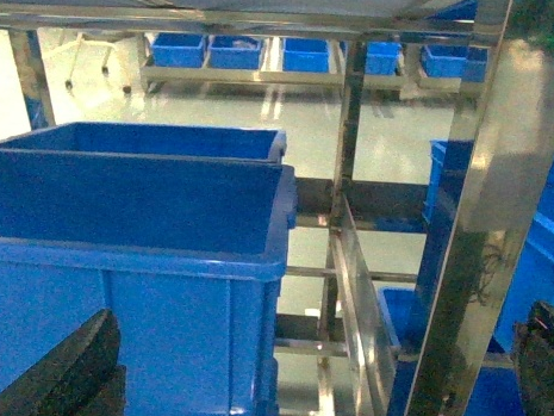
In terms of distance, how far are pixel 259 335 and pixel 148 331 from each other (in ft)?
0.295

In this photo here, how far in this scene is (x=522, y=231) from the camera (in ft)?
0.775

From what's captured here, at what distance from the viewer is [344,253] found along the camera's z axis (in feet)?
2.848

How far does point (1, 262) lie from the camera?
1.227 ft

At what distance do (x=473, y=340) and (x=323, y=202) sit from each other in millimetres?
799

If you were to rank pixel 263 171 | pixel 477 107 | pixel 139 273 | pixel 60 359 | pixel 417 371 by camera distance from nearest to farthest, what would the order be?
pixel 60 359 → pixel 477 107 → pixel 417 371 → pixel 139 273 → pixel 263 171

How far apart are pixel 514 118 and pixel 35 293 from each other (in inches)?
14.17

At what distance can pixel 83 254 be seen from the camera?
36.0cm

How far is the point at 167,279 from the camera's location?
0.368 metres

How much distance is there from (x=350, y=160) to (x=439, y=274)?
758 mm

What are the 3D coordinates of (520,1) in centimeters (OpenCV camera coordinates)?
(9.4, -8.0, 18.7)

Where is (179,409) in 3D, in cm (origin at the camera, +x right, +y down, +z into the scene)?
(-8.5, 17.5, 41.3)

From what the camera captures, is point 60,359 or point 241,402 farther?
point 241,402

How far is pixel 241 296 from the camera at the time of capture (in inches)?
14.58

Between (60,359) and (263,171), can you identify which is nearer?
(60,359)

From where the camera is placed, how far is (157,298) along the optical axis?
14.78 inches

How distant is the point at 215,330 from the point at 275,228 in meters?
0.104

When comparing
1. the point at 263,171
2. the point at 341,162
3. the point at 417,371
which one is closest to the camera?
the point at 417,371

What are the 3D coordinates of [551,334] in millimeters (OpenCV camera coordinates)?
(51, 24, 88)

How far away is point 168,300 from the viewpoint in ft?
1.232

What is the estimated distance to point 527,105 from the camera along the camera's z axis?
0.676ft

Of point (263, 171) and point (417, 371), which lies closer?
point (417, 371)

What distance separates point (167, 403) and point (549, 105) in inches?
14.39
